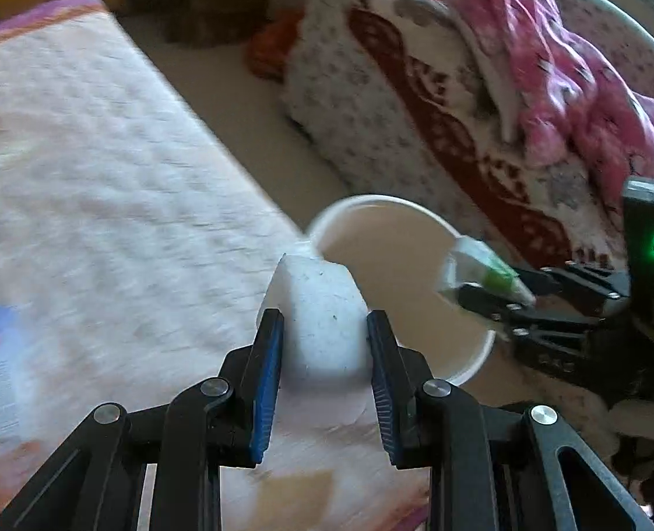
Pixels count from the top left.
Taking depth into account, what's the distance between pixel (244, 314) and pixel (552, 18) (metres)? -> 0.880
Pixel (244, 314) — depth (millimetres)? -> 252
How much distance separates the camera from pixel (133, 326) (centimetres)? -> 21.8
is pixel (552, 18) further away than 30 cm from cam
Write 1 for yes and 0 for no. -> 1
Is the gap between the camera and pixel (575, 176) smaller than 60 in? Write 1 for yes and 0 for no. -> 1
